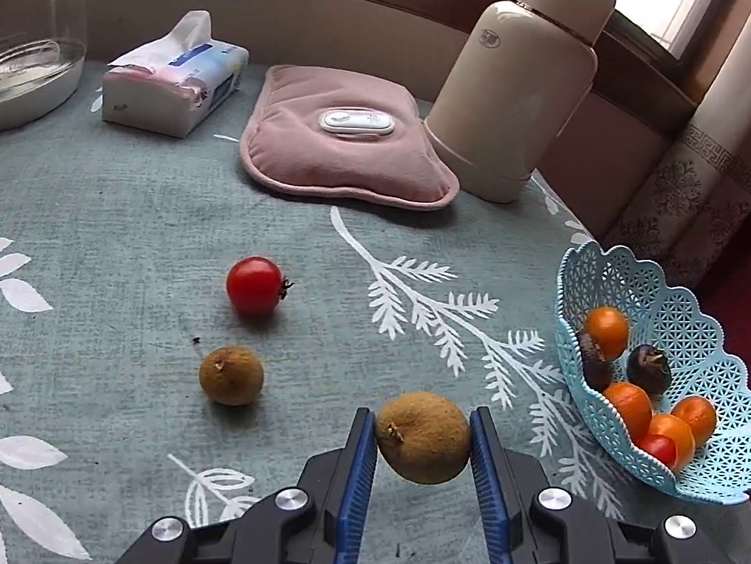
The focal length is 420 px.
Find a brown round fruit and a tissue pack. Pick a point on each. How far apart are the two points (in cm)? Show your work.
Brown round fruit: pixel (421, 430), depth ≈ 11.0 cm
Tissue pack: pixel (168, 83), depth ≈ 23.7 cm
Difference across the image ≈ 28.0 cm
Depth difference = 23.7 - 11.0 = 12.7 cm
Straight-line distance = sqrt(difference across the image^2 + depth difference^2) = sqrt(28.0^2 + 12.7^2) = 30.7 cm
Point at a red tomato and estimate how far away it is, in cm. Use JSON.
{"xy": [258, 286], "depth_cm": 19.1}
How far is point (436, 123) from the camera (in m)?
0.374
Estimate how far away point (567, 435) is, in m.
0.233
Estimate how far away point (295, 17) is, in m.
0.415
